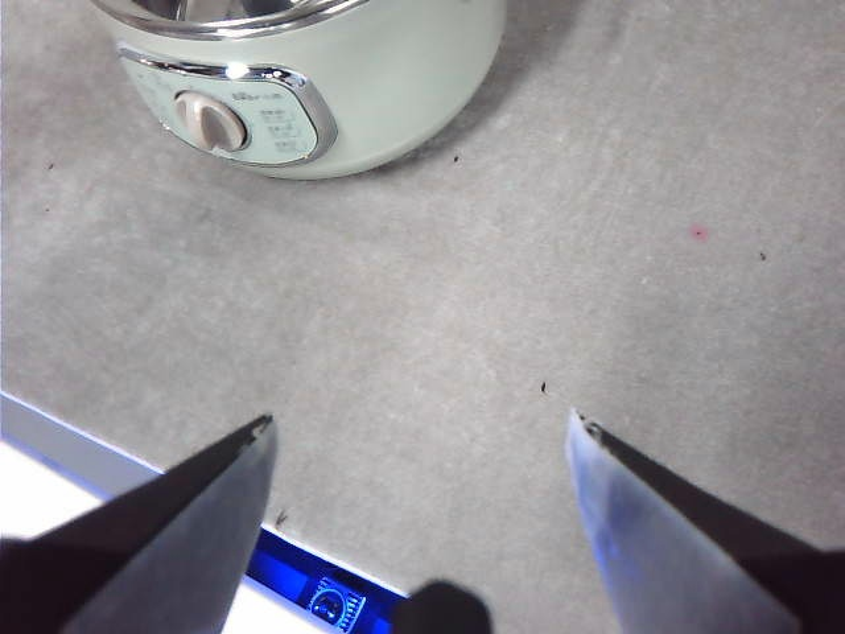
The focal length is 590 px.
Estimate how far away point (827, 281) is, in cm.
33.2
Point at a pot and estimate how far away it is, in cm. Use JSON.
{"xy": [305, 79], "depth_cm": 30.3}
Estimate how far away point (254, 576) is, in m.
0.318
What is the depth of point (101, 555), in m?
0.070
